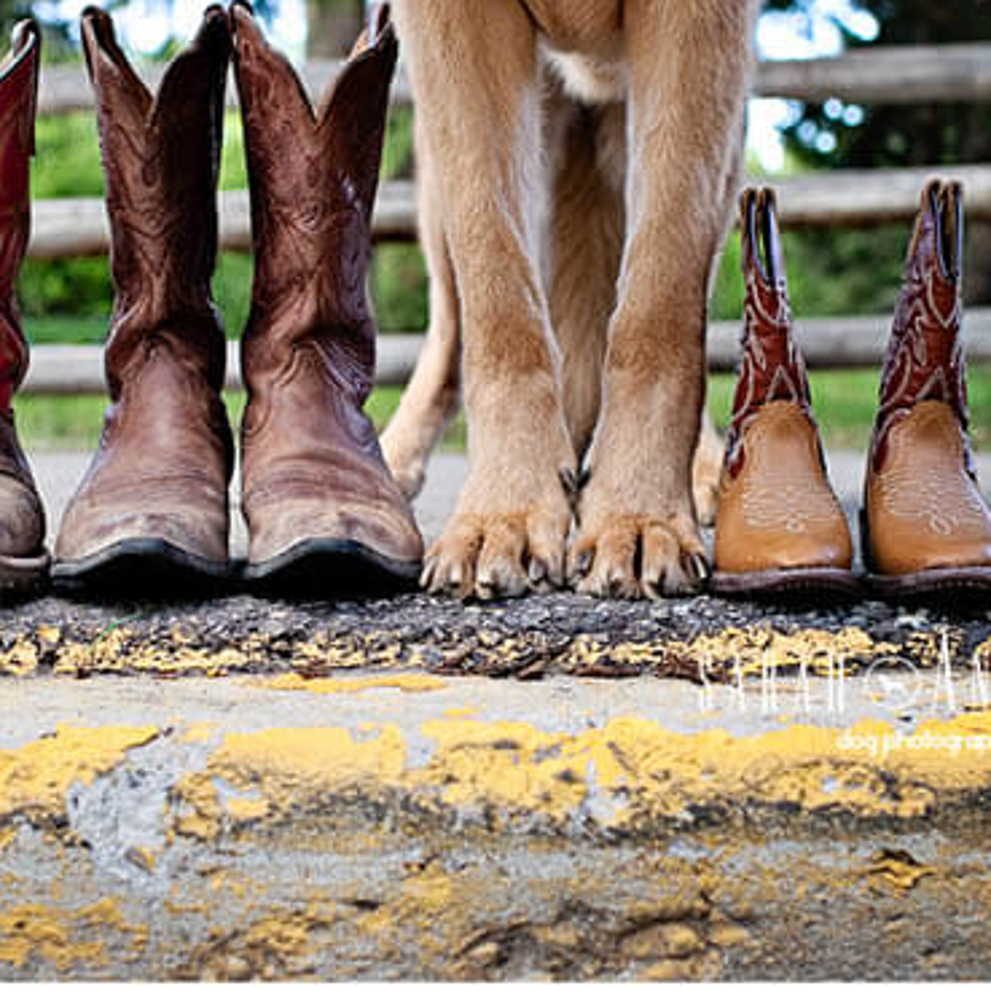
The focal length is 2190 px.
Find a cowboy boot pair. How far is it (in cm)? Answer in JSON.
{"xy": [280, 342], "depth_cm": 114.8}
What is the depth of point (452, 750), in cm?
89.6
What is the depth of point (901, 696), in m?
0.922
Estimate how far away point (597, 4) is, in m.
1.206
